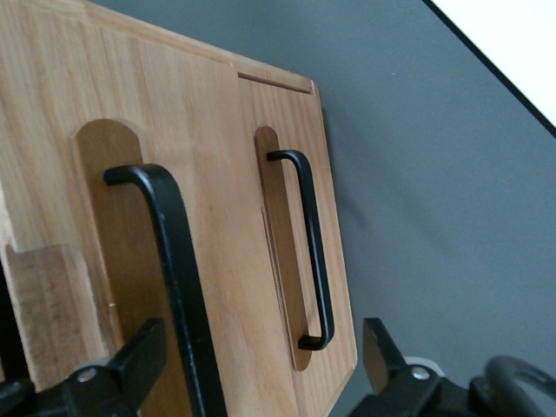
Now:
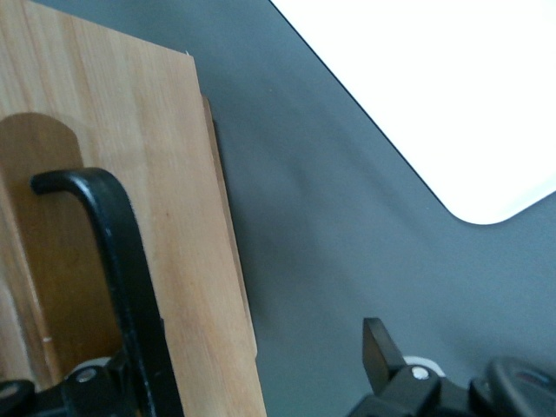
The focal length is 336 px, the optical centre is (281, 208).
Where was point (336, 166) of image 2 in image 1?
[470, 153]
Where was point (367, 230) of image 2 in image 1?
[505, 225]
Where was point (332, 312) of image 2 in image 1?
[453, 317]
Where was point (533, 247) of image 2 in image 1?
out of view
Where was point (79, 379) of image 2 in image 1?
on the gripper
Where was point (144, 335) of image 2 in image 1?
on the gripper
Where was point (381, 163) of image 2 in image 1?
[530, 149]
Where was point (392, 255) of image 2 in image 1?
[537, 254]
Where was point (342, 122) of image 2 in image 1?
[481, 103]
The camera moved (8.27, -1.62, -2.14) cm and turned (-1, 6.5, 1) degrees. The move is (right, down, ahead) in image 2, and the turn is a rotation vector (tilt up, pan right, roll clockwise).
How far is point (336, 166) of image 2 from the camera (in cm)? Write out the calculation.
Match in image 1: (470, 153)
Lens distortion: small
Corrected for the turn = (470, 153) rotated by (1, -6.5, -1) degrees = (422, 147)
Parallax in x = 422 - 336 = 86 px
Pixels from centre = 422 - 281 = 141 px
Depth = (focal length · move right - pixels from centre · move ahead) / parallax = (336 · 8.27 - 141 · (-2.14)) / 86 = (2778.72 - (-301.74)) / 86 = 3080.46 / 86 = 35.8 cm
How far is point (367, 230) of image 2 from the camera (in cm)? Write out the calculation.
Match in image 1: (505, 225)
Lens distortion: small
Corrected for the turn = (505, 225) rotated by (1, -6.5, -1) degrees = (454, 215)
Parallax in x = 454 - 367 = 87 px
Pixels from centre = 454 - 281 = 173 px
Depth = (focal length · move right - pixels from centre · move ahead) / parallax = (336 · 8.27 - 173 · (-2.14)) / 87 = (2778.72 - (-370.22)) / 87 = 3148.94 / 87 = 36.2 cm
